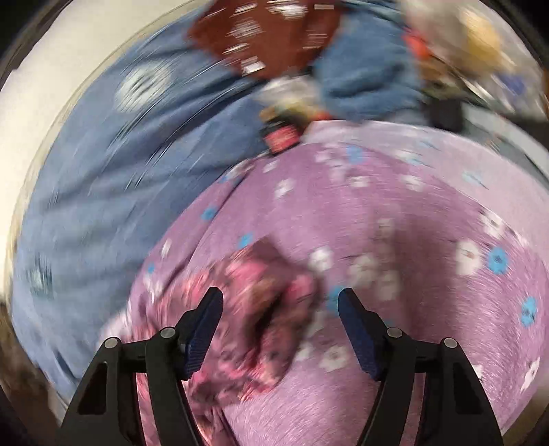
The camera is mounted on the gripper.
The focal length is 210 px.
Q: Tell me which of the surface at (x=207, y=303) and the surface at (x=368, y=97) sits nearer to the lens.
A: surface at (x=207, y=303)
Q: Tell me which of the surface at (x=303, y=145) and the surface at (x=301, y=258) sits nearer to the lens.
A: surface at (x=301, y=258)
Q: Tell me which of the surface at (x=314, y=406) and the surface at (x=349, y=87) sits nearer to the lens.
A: surface at (x=314, y=406)
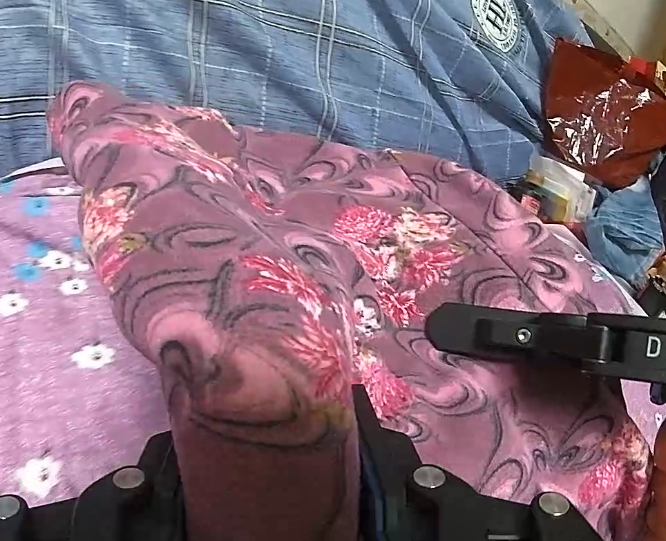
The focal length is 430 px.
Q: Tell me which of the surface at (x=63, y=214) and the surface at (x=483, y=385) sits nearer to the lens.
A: surface at (x=483, y=385)
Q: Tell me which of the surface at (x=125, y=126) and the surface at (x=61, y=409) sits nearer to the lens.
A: surface at (x=125, y=126)
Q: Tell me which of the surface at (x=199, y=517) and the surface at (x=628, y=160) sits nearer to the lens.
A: surface at (x=199, y=517)
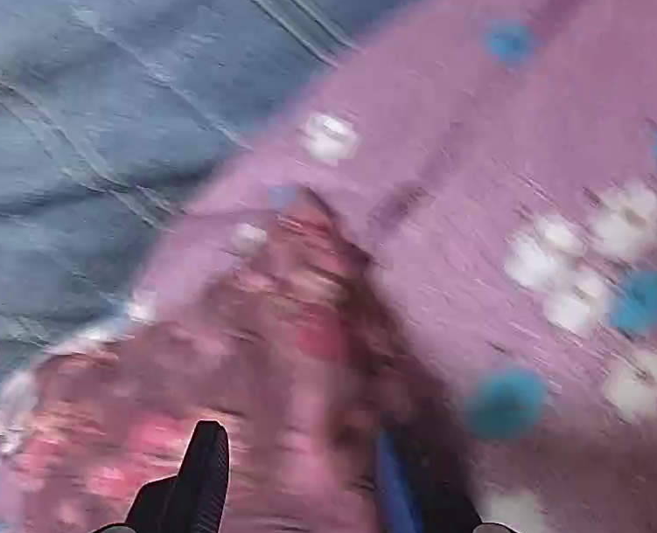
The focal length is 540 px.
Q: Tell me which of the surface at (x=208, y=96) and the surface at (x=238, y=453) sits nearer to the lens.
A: surface at (x=238, y=453)
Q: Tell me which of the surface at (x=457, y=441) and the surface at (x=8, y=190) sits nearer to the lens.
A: surface at (x=457, y=441)
